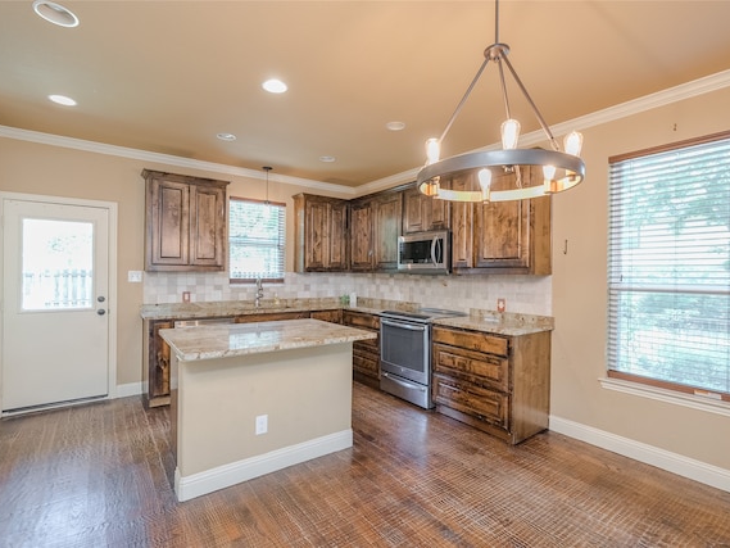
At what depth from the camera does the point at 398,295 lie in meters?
5.30

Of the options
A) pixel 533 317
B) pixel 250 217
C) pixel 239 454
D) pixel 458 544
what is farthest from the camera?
pixel 250 217

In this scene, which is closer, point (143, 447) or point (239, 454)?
point (239, 454)

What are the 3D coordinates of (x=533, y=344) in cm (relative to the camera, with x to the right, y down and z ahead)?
(145, 61, 330)

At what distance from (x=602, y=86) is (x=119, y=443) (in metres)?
4.50

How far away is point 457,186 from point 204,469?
3.26 meters

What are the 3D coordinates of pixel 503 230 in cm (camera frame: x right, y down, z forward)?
(128, -40, 353)

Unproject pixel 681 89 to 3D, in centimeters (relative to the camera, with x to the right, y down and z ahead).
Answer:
(220, -128, 264)

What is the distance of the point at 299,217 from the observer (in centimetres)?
531

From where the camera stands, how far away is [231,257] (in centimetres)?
498

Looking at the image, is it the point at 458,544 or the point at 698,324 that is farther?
the point at 698,324

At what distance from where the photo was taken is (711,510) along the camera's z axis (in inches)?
89.8

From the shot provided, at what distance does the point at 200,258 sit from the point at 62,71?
2.20 metres

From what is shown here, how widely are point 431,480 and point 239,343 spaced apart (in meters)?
1.57

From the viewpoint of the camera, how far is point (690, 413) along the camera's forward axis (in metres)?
2.63

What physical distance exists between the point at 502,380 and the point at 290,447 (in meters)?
1.76

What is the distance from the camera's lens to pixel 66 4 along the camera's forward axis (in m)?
1.93

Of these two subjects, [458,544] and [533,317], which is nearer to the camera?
[458,544]

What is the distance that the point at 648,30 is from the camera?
2039mm

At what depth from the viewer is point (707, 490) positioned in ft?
8.14

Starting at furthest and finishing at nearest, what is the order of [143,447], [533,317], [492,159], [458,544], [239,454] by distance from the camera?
1. [533,317]
2. [143,447]
3. [239,454]
4. [458,544]
5. [492,159]

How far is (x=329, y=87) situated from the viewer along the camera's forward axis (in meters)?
2.74

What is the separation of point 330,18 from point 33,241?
3647mm
